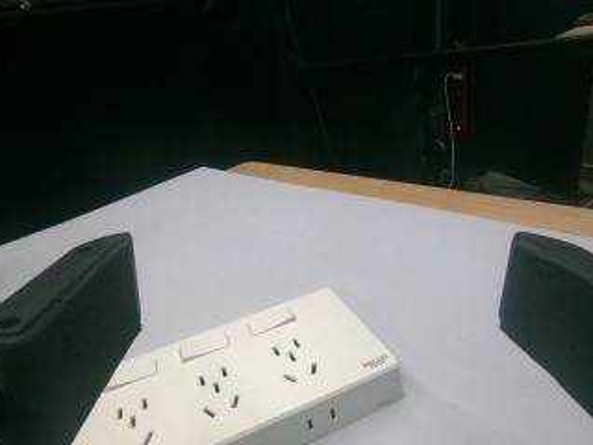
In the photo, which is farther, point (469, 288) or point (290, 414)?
point (469, 288)

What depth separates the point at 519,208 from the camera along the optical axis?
16.74 inches

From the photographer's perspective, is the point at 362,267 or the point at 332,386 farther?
the point at 362,267

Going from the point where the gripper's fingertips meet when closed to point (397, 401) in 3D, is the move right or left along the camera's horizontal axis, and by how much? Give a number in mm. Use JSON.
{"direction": "right", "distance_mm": 52}

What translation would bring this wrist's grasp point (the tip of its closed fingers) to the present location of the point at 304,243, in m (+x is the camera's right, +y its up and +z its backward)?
(0.005, -0.013, -0.290)

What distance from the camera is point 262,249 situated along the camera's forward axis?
404 millimetres

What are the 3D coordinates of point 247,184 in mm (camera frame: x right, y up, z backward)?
(-74, 57, -597)

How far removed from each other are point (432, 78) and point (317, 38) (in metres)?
0.72

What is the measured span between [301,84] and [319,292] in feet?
4.41

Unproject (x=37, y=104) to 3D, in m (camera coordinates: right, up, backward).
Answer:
(-0.478, 0.218, -0.714)

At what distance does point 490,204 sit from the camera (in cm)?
44.4

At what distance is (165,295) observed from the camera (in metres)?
0.35

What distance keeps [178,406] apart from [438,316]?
0.589 feet

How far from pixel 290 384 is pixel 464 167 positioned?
215.4 centimetres

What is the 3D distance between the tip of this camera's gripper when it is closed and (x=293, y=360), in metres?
0.13

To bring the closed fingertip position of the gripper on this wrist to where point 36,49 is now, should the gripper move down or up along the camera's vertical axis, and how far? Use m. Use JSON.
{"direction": "up", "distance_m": 0.322}

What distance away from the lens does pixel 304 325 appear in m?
0.25

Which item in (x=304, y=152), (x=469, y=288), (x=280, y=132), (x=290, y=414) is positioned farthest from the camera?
(x=304, y=152)

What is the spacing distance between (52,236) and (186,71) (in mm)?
633

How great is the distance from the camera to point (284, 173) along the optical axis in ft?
2.17

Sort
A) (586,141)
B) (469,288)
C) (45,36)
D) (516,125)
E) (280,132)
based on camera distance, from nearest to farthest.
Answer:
1. (469,288)
2. (45,36)
3. (280,132)
4. (586,141)
5. (516,125)

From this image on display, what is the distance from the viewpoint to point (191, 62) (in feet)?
3.34

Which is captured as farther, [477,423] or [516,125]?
[516,125]

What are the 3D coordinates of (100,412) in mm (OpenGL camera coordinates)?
(-104, -101, -207)

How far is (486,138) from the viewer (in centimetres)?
203.5

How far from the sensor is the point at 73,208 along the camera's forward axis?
31.32 inches

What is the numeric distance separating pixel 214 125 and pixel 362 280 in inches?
36.25
